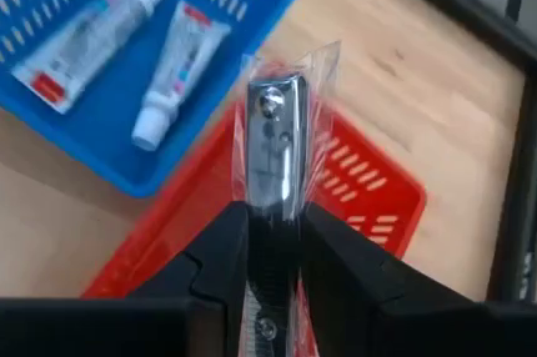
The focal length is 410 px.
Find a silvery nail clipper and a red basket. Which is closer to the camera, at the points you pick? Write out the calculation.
Silvery nail clipper: at (276, 150), depth ≈ 9.5 cm
Red basket: at (367, 191), depth ≈ 23.8 cm
Comparison: 9.5 < 23.8
Closer: silvery nail clipper
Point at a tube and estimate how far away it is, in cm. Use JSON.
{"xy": [196, 34], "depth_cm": 24.2}
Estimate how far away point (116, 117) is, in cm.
22.7
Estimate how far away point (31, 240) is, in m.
0.201
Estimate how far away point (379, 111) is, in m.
0.295
